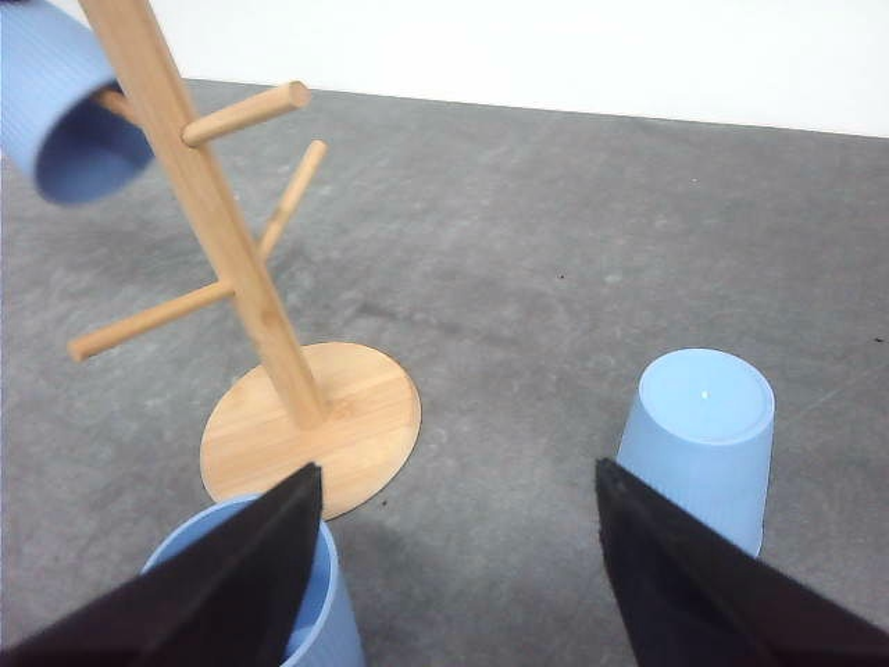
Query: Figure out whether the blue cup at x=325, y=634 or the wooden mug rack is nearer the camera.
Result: The blue cup.
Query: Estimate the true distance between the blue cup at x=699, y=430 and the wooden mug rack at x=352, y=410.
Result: 23.3cm.
